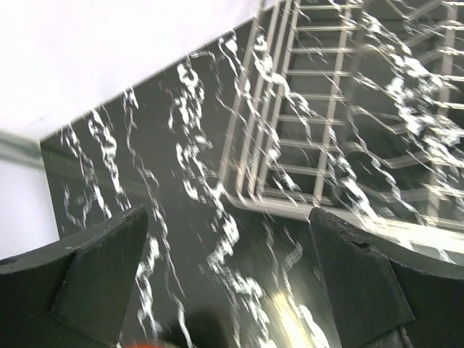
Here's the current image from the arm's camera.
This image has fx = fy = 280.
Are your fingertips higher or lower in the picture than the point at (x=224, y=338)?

higher

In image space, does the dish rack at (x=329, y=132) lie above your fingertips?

yes

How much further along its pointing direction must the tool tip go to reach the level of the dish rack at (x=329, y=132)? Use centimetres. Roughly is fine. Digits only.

18

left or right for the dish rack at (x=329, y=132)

right

